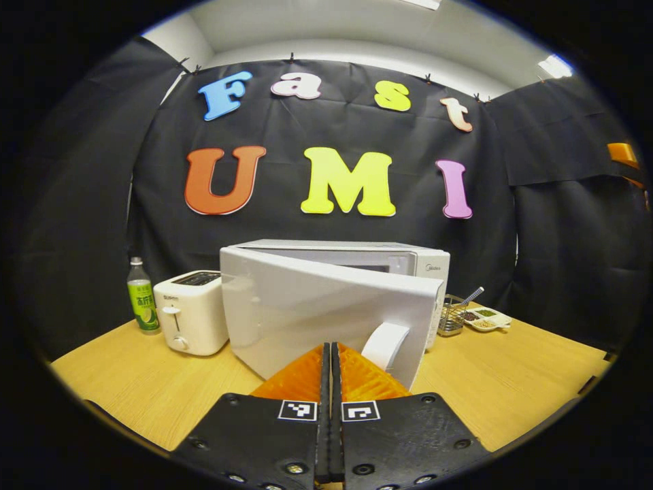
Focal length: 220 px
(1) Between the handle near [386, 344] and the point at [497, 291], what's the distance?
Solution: 1.091m
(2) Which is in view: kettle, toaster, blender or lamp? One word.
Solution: Toaster
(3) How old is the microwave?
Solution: I can't tell the microwave's age from a photo.
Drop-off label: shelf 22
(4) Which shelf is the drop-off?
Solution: The drop-off is shelf 22.
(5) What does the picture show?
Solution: A gripper faces a white microwave with its door ajar on a wooden table, with a toaster and a green-labelled bottle to the left and colourful letters on a black backdrop behind.
